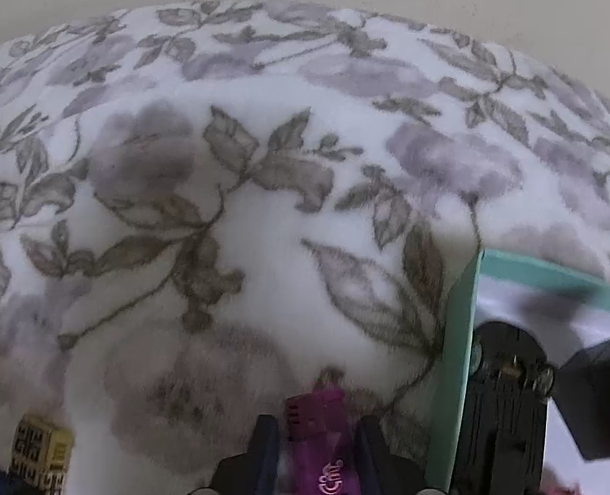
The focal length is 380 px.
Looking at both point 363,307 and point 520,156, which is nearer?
point 363,307

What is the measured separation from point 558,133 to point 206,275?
217 mm

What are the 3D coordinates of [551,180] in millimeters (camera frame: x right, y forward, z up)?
(128, 172, 42)

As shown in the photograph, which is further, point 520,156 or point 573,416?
point 520,156

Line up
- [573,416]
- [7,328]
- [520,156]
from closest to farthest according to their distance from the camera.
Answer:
[573,416] < [7,328] < [520,156]

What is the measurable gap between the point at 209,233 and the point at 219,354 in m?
0.051

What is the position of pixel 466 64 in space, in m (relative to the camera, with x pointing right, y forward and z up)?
(0.105, 0.221, 0.128)

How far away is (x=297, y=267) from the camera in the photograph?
14.6 centimetres

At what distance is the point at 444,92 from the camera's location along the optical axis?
0.202m

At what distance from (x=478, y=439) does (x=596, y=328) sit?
89 millimetres

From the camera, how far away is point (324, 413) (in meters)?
0.109

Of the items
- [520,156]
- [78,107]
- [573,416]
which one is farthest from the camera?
[78,107]

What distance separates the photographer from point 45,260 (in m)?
0.150

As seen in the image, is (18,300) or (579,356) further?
(18,300)

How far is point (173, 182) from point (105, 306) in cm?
6.3

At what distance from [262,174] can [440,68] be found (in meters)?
0.142

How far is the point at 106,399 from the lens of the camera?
0.397ft

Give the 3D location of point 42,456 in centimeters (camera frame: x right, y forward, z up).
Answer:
(-9.4, 9.6, -6.7)

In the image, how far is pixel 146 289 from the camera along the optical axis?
0.143 metres

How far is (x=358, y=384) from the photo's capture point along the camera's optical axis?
0.408 feet

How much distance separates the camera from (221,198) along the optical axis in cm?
16.2

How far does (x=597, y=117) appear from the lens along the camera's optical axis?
0.210 metres

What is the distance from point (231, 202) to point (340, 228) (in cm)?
4.7
